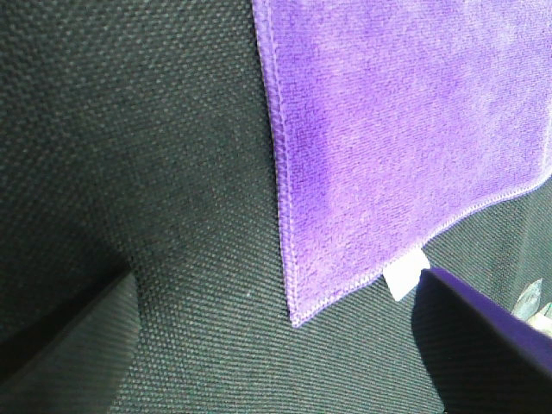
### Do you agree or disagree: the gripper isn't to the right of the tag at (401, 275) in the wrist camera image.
Agree

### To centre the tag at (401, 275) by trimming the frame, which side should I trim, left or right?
Left

